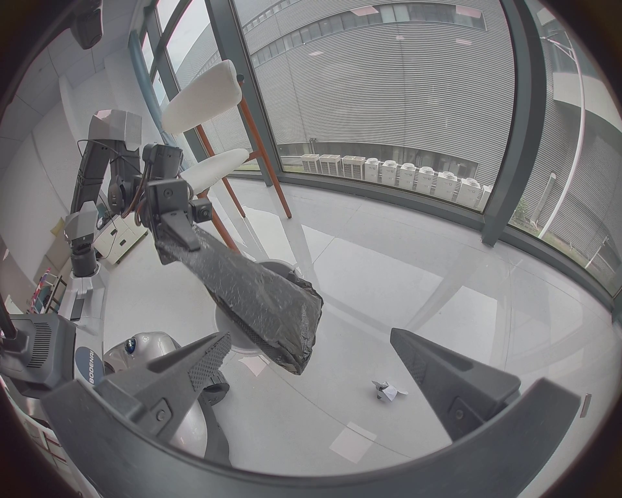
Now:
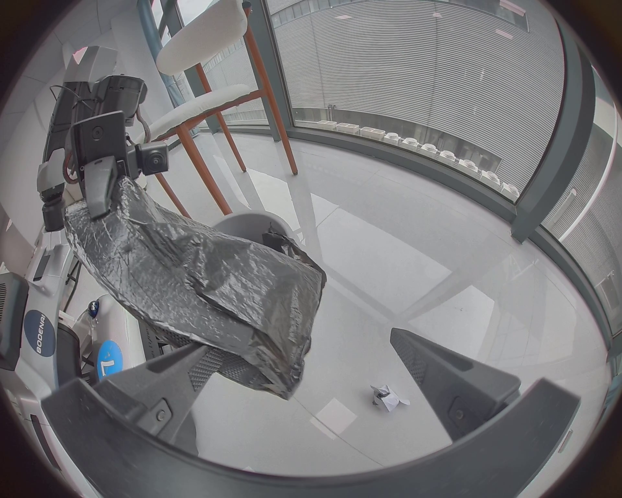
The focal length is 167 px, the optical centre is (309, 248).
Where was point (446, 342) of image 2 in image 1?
[430, 341]
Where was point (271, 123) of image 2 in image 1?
[263, 170]
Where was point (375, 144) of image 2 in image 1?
[355, 183]
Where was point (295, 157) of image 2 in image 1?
[288, 202]
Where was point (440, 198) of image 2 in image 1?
[413, 224]
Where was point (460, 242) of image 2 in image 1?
[433, 258]
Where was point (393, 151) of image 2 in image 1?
[371, 188]
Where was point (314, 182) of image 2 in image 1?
[306, 224]
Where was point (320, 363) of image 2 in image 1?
[329, 371]
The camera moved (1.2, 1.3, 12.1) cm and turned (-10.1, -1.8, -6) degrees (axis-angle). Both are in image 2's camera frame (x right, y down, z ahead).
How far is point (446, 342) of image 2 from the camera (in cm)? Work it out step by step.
In image 1: (430, 341)
Lens distortion: too large to triangulate
Depth ≈ 28.9 cm
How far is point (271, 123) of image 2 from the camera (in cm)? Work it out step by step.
In image 1: (263, 170)
Lens distortion: too large to triangulate
Depth ≈ 97.4 cm
